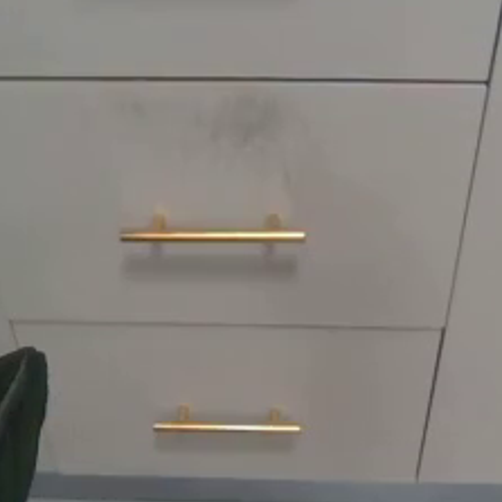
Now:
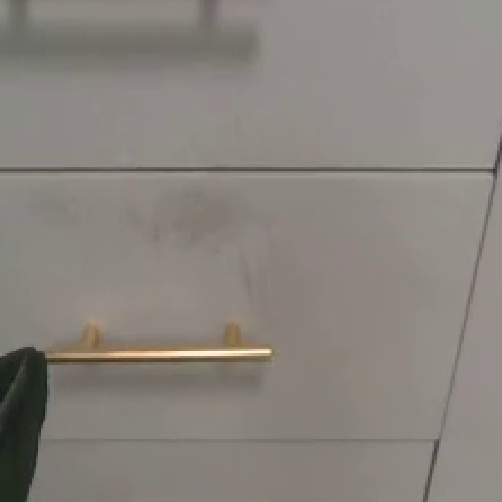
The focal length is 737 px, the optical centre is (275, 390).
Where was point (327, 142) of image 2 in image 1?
[354, 56]
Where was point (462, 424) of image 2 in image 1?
[464, 314]
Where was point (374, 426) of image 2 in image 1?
[389, 315]
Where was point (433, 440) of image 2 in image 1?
[439, 328]
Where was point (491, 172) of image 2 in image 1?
[485, 83]
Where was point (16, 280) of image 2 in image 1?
[101, 173]
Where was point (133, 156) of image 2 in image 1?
[201, 65]
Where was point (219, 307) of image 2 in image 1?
[263, 200]
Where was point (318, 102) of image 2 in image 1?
[347, 21]
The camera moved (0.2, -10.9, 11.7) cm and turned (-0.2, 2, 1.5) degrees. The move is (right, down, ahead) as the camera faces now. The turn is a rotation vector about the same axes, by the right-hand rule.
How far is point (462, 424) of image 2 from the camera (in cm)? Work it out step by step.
Match in image 1: (464, 314)
Lens distortion: small
With the camera's turn undone = (464, 314) rotated by (0.2, -2, -1.5) degrees = (435, 307)
Parallax in y = 307 - 424 = -117 px
Pixels from centre = 307 - 390 = -83 px
Depth = (focal length * move down - pixels from centre * move ahead) / parallax = (737 * (-10.9) - (-83) * 11.7) / (-117) = (-8033.3 - (-971.1)) / (-117) = -7062.2 / (-117) = 60.4 cm
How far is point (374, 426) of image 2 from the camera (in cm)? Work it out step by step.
Match in image 1: (389, 315)
Lens distortion: small
With the camera's turn undone = (389, 315) rotated by (0.2, -2, -1.5) degrees = (361, 310)
Parallax in y = 310 - 426 = -116 px
Pixels from centre = 310 - 390 = -80 px
Depth = (focal length * move down - pixels from centre * move ahead) / parallax = (737 * (-10.9) - (-80) * 11.7) / (-116) = (-8033.3 - (-936)) / (-116) = -7097.3 / (-116) = 61.2 cm
